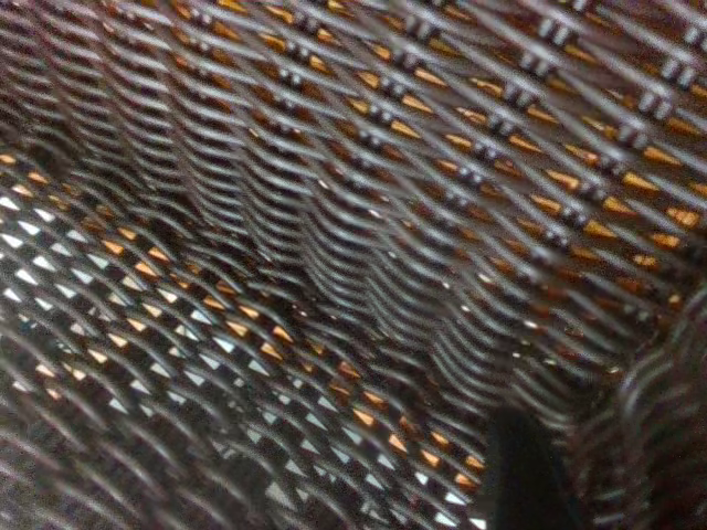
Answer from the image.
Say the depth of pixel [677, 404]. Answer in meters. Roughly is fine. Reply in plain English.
Maybe 0.13 m.

